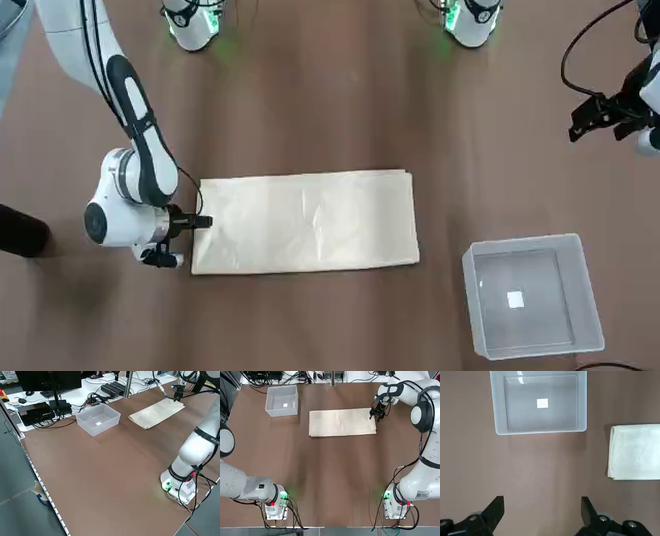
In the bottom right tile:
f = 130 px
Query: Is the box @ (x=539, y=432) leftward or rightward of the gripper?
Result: left
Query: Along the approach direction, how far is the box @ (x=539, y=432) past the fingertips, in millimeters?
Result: 333 millimeters
